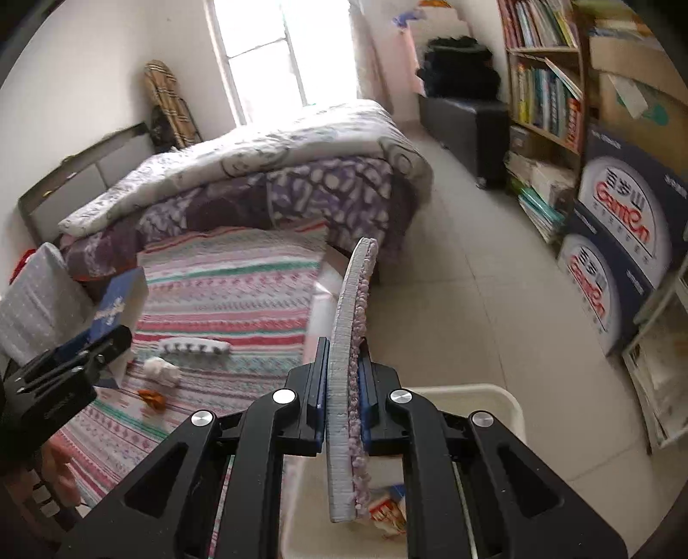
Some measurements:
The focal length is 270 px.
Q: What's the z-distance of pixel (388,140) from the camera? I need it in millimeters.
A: 576 millimeters
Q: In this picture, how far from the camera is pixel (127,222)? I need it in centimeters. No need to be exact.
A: 73 centimeters
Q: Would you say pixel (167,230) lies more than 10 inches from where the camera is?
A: yes
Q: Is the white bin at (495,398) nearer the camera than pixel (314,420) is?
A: no
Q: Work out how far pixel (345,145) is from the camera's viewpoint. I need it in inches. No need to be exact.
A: 22 inches
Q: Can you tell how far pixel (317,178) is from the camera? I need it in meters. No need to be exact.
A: 0.55 meters
